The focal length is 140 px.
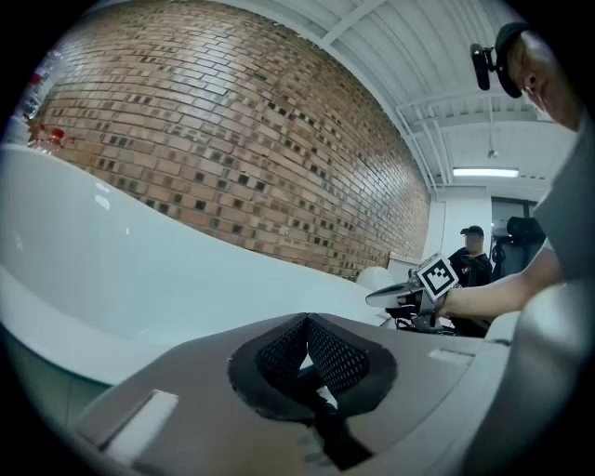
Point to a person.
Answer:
(474, 256)

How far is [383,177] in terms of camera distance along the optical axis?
1.231 metres

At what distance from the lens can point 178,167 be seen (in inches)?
18.30

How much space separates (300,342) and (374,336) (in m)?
0.054

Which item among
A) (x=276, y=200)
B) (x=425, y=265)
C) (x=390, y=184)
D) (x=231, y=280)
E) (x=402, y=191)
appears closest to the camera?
(x=425, y=265)

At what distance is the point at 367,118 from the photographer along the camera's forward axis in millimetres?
1029

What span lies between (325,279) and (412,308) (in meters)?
0.571

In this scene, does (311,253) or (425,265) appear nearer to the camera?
(425,265)

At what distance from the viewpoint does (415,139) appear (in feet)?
4.773

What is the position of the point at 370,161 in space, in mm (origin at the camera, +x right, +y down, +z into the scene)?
(640, -699, 1095)

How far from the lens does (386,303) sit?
25.8 centimetres

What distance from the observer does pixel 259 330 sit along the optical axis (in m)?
0.077

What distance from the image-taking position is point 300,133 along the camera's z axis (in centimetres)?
72.6

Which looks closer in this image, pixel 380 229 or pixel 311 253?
pixel 311 253

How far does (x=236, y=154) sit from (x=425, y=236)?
11.491 ft

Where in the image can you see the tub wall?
(112,261)

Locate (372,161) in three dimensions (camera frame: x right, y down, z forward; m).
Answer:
(0.668, -0.710, 1.110)

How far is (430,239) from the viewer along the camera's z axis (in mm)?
2382

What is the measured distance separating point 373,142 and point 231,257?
150.6cm
